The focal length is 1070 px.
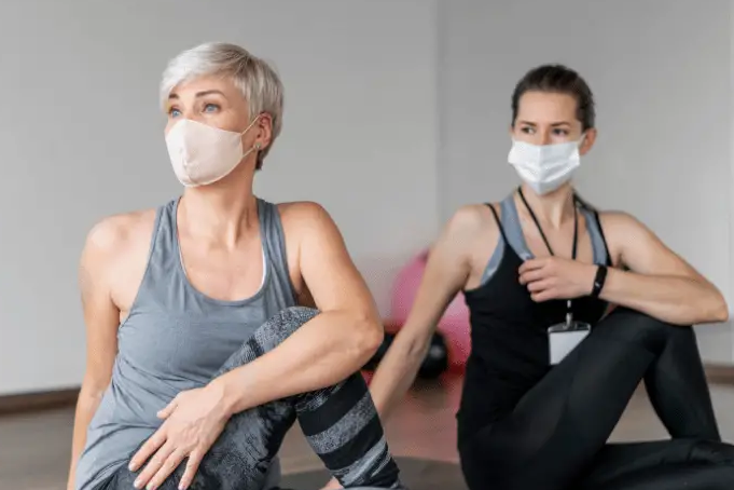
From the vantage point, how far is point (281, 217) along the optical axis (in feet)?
5.83

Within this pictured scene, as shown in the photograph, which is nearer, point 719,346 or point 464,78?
point 719,346

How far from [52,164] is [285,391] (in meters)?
3.54

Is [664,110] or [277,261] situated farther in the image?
[664,110]

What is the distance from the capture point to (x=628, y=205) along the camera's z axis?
5395 mm

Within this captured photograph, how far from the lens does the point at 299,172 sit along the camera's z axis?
19.0ft

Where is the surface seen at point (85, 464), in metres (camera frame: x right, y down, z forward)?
(-0.42, 0.33, 1.61)

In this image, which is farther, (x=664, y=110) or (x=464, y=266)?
(x=664, y=110)

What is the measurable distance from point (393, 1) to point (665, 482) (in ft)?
15.1

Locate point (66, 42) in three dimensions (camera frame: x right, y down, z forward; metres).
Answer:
(-1.34, -0.90, 4.79)

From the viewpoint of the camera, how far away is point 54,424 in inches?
169

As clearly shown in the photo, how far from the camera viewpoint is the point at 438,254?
2.34 m

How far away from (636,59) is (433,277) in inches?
130

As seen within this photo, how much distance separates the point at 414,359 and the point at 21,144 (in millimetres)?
2988

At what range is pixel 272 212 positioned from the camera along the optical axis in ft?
5.83

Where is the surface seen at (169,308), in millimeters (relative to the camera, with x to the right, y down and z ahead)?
(-301, 96, 1634)

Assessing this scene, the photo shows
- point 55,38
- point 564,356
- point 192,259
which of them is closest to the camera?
point 192,259

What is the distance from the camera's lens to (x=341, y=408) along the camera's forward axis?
1.56 meters

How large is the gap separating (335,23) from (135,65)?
55.8 inches

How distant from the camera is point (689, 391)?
226 centimetres

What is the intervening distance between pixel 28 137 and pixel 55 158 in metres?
0.15

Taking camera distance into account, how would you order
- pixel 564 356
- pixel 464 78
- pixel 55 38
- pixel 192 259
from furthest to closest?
pixel 464 78 > pixel 55 38 > pixel 564 356 > pixel 192 259

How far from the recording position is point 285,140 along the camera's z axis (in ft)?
18.8
